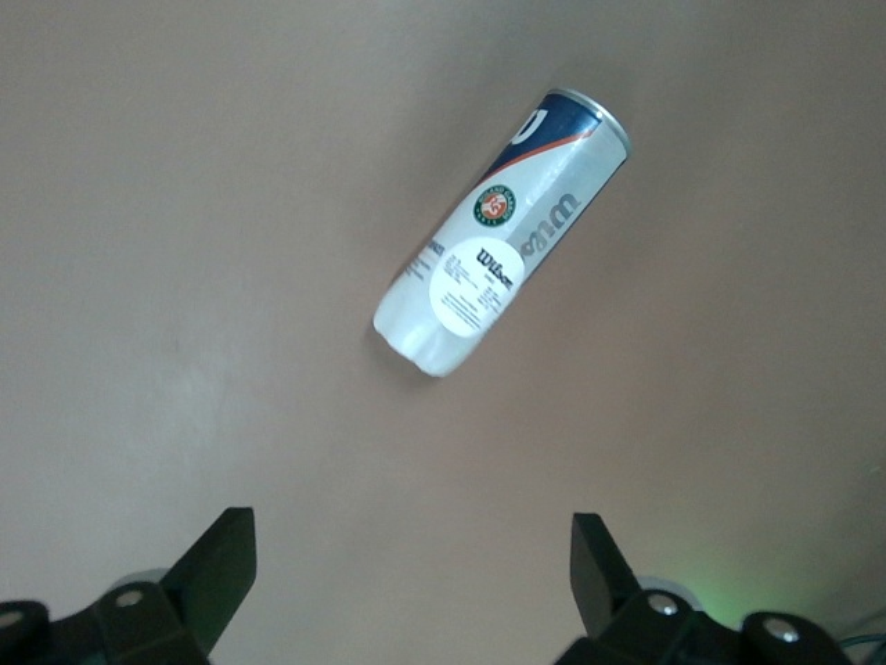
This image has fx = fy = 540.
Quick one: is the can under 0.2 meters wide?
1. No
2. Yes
2. Yes
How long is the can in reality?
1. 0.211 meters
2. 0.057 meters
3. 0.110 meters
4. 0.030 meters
1. 0.211 meters
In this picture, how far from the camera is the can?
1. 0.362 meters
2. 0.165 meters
1. 0.362 meters
